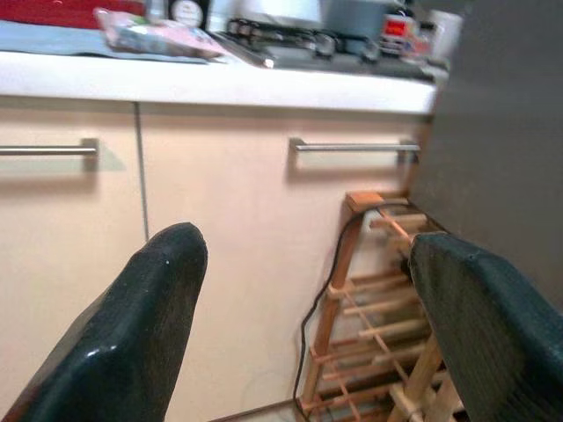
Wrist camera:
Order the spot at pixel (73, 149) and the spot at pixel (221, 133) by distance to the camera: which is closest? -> The nearer one is the spot at pixel (73, 149).
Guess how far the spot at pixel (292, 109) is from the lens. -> Looks like 19.0 inches.
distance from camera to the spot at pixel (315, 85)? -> Roughly 18.5 inches.
